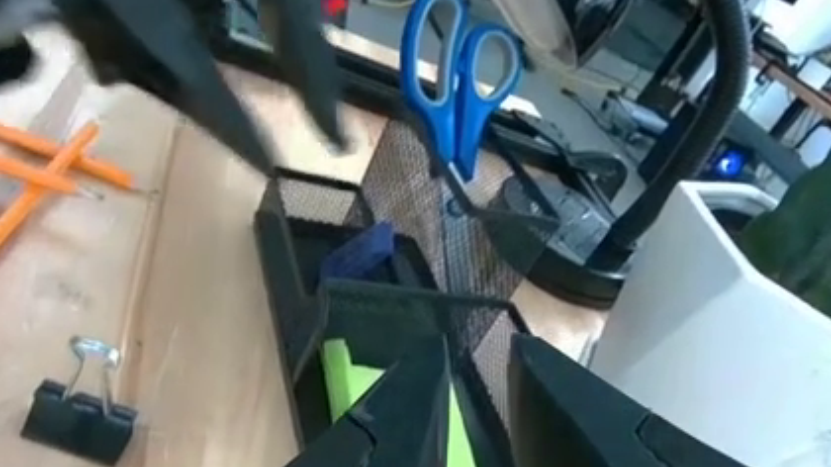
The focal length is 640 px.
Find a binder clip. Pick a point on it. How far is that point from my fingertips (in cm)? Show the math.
Where the fingertips would meet: at (489, 365), depth ≈ 10.9 cm
Binder clip: at (78, 422), depth ≈ 21.5 cm
Forward = object depth - fingertip depth = 21.5 - 10.9 = 10.6 cm
Right of the fingertips ≈ -12.8 cm
Down from the fingertips ≈ 3.8 cm
Distance = √(forward² + right² + down²) = √(10.6² + (-12.8)² + 3.8²) = 17.0 cm
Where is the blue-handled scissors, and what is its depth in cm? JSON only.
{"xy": [456, 113], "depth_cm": 34.4}
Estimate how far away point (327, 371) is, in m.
0.274
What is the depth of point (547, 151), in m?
0.614
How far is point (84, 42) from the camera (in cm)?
19.9
